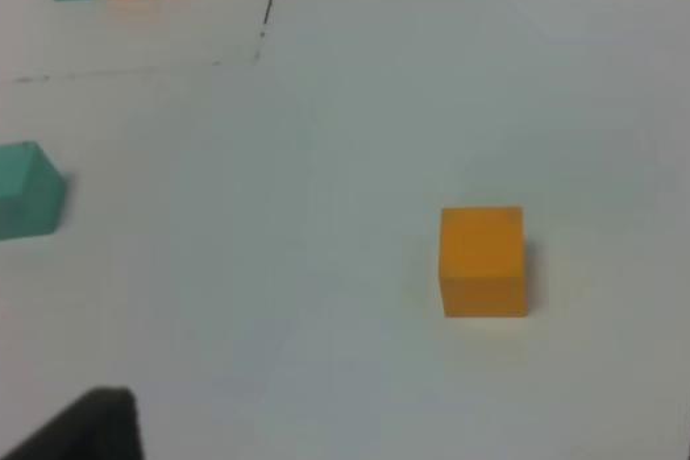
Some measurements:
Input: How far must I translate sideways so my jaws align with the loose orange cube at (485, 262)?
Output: right 53mm
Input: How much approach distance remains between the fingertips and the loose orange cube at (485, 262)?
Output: 241mm
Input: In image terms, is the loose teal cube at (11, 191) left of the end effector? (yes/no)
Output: yes
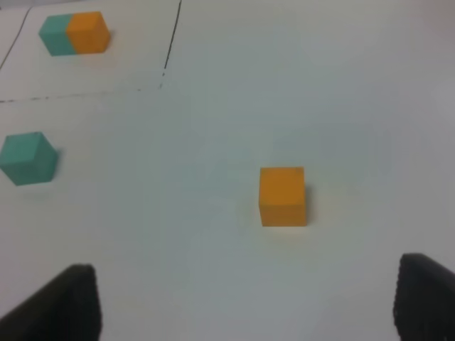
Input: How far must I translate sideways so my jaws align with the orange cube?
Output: right 52mm
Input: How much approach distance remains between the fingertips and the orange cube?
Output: 241mm
